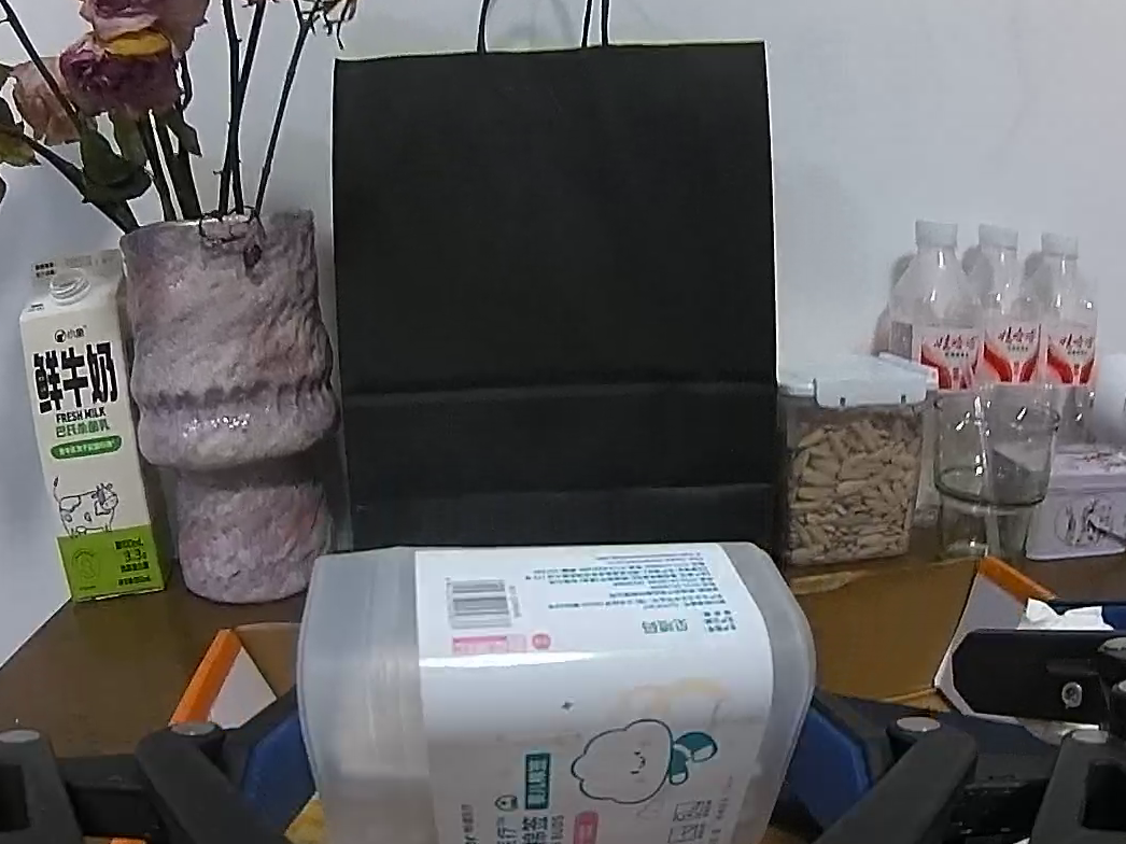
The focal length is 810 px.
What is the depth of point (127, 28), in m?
0.298
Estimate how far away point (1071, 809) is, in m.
0.070
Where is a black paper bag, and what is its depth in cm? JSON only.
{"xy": [556, 230], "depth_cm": 44.1}
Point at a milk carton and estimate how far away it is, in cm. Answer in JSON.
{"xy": [71, 322], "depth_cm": 44.6}
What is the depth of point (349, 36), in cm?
49.0
